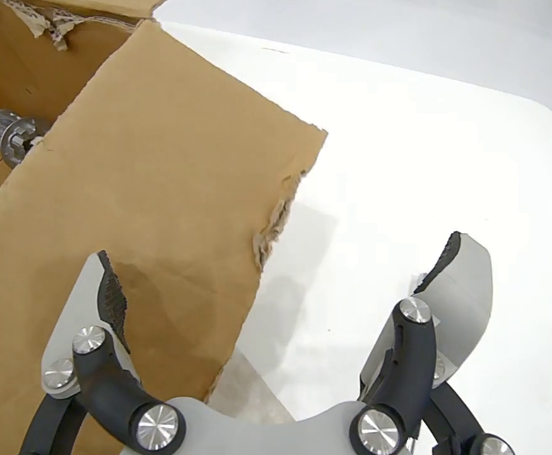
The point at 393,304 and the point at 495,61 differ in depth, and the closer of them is the point at 393,304.
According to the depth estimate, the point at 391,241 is 27.6 cm from the camera.
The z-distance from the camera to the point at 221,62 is 38.3 cm.
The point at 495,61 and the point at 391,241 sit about 161.7 cm from each other.
